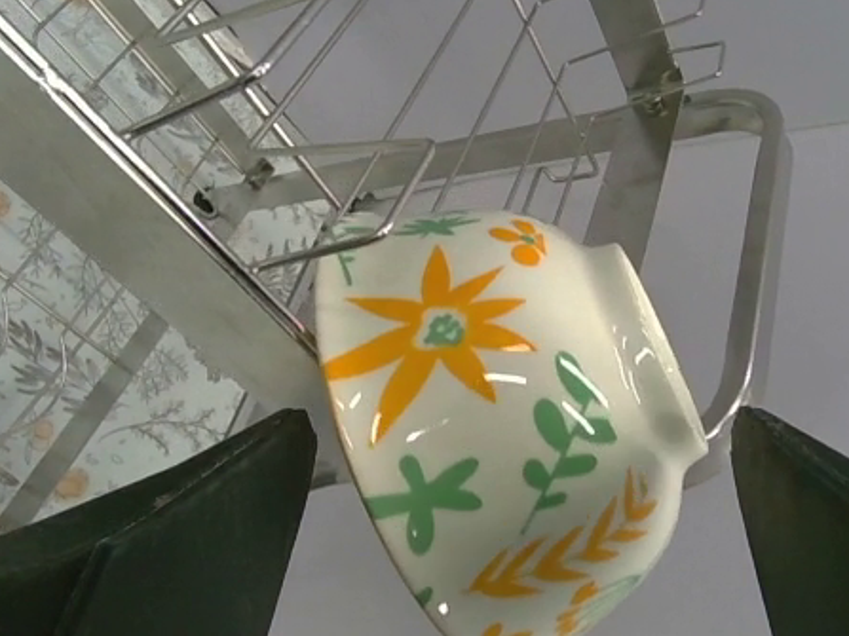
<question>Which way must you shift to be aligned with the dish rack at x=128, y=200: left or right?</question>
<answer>left</answer>
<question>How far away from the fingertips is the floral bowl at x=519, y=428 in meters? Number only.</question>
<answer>0.015</answer>
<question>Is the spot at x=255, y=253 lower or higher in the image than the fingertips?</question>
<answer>higher</answer>
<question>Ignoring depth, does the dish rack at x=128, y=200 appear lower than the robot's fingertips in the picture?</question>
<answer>no</answer>
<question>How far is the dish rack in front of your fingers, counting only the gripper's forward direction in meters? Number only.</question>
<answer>0.007</answer>
